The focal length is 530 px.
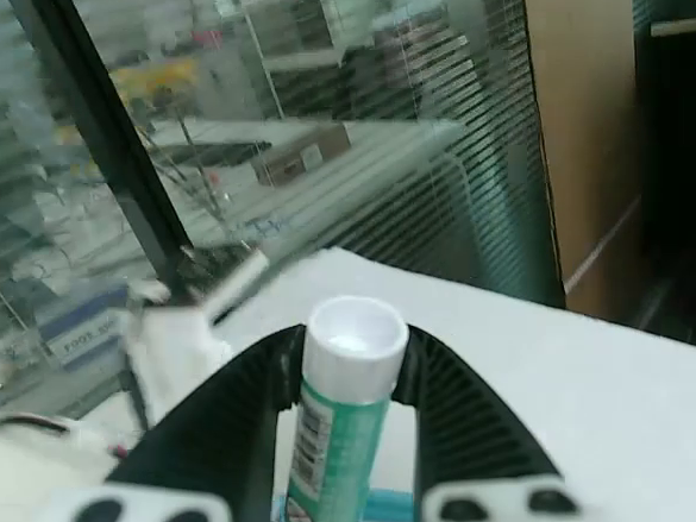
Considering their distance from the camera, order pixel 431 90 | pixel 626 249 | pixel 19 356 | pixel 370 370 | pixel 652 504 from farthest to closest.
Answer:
pixel 626 249, pixel 431 90, pixel 19 356, pixel 652 504, pixel 370 370

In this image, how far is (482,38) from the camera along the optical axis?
1023 mm

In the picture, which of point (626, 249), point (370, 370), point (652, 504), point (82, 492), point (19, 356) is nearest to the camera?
point (82, 492)

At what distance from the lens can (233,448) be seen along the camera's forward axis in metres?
0.09

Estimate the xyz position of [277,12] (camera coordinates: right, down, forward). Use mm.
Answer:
(-96, -341, 742)

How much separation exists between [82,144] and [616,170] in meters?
1.29

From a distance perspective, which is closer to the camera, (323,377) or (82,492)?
(82,492)

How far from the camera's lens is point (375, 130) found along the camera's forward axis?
89.3cm

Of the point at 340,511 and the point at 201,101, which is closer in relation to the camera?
the point at 340,511

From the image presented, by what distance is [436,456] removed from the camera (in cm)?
9.1

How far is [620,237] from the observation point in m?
1.49

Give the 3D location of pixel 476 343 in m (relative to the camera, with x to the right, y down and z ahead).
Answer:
(0.133, 0.085, 0.551)

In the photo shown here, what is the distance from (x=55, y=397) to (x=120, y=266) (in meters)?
0.18

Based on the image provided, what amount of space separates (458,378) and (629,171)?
5.201 feet

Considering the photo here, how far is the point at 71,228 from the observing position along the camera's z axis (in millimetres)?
656

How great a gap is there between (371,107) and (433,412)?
827 mm

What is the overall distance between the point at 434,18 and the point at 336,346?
0.94 meters

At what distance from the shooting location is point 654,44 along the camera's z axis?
4.798ft

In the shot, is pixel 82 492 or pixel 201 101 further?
pixel 201 101

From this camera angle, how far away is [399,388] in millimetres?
124

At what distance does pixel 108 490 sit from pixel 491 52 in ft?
3.64

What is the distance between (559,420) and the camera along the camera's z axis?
1.436ft

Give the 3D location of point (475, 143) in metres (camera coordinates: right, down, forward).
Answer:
(0.254, -0.235, 1.059)
